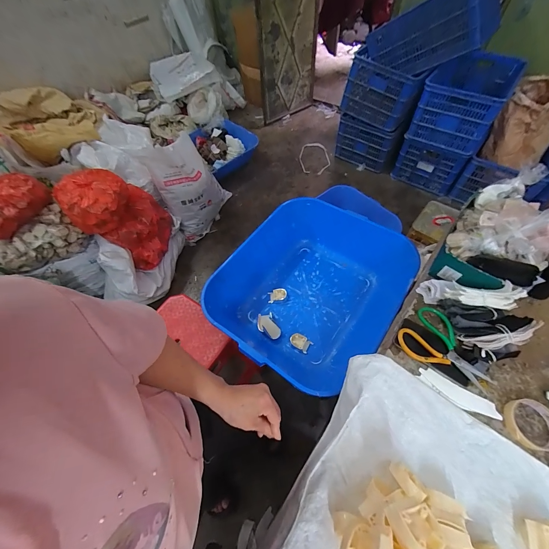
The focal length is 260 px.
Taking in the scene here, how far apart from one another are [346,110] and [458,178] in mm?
896

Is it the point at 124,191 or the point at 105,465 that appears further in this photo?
the point at 124,191

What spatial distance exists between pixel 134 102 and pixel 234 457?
8.354 feet

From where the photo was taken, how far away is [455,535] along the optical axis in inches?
15.29

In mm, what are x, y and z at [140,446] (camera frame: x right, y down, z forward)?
(-107, 137, 209)

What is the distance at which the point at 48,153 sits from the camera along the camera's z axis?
142.6 centimetres

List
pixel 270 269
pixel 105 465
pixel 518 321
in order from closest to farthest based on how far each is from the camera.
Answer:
1. pixel 105 465
2. pixel 518 321
3. pixel 270 269

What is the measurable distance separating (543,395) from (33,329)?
821 mm

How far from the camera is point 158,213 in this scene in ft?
4.70

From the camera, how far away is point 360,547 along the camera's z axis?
368 millimetres

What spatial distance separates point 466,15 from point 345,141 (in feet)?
2.89

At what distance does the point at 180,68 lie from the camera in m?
2.04

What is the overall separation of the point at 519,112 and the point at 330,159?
1179 mm

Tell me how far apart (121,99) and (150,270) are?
1.58m

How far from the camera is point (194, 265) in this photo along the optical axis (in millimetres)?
1599

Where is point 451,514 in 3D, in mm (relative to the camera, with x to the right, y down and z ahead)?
(274, 371, 406)

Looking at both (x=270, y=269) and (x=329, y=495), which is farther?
(x=270, y=269)

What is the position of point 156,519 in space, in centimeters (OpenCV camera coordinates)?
(-9.3, 19.3, 20.7)

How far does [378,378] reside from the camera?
543 mm

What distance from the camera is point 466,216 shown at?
68.3cm

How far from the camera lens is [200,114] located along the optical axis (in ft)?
6.91

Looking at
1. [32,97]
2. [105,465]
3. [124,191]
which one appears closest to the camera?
[105,465]

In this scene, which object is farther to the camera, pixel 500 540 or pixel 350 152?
pixel 350 152
